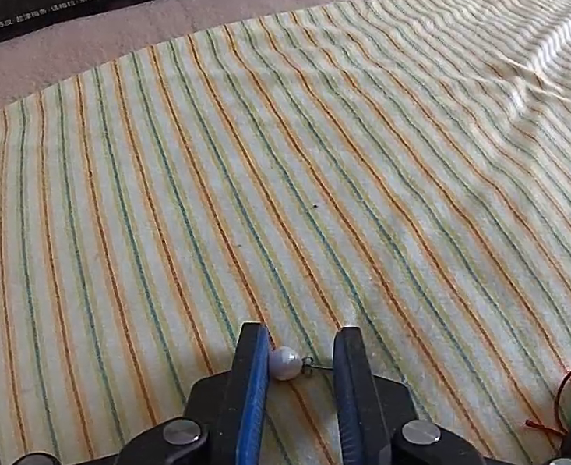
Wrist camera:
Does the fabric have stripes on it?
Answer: Yes, it does.
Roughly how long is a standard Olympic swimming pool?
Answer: A standard Olympic swimming pool is 50 metres long.
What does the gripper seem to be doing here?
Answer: It seems to be picking up or holding a small item between its fingers above a cloth.
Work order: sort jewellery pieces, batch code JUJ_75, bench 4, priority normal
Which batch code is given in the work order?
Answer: JUJ_75
What distance separates the striped towel near (216,162) from the camera?
Answer: approximately 17.1 centimetres
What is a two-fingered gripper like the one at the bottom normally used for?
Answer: It is normally used to grasp, hold and move objects.
